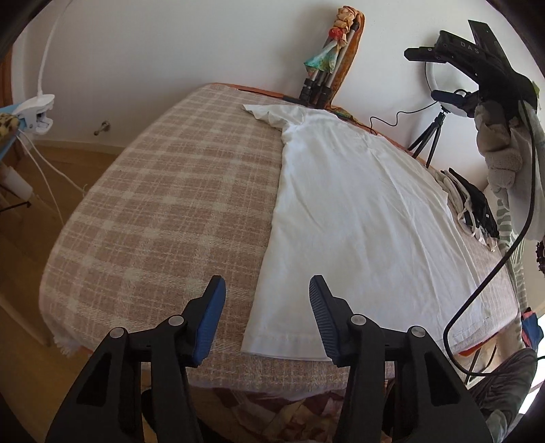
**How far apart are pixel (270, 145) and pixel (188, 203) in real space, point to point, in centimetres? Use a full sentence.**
The actual distance between pixel (270, 145) and pixel (188, 203) is close to 16.1 cm.

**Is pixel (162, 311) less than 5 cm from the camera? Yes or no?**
no

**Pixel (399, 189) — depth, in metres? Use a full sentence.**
From where the picture was taken, pixel (399, 189) is about 0.320 m away.

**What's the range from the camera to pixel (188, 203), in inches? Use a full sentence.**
The depth of pixel (188, 203) is 7.3 in.

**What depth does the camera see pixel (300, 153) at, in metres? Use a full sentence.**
The estimated depth of pixel (300, 153) from the camera is 0.281 m.

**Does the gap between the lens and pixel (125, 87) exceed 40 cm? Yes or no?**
yes

